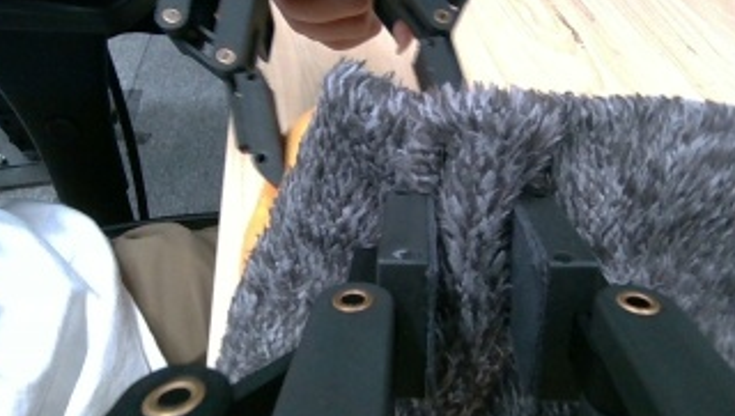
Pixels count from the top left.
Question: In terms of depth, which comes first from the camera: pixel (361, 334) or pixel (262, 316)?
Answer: Pixel (361, 334).

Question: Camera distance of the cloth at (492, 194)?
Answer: Roughly 8.6 cm.

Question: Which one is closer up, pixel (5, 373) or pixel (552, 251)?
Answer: Pixel (552, 251).

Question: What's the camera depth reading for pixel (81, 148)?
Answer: Roughly 48.1 cm.

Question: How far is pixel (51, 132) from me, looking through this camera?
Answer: Roughly 46.6 cm.

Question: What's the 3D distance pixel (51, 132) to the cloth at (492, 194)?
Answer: Roughly 49.0 cm.

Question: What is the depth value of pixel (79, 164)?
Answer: Roughly 49.4 cm.

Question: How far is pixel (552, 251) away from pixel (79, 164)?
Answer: Roughly 51.8 cm.

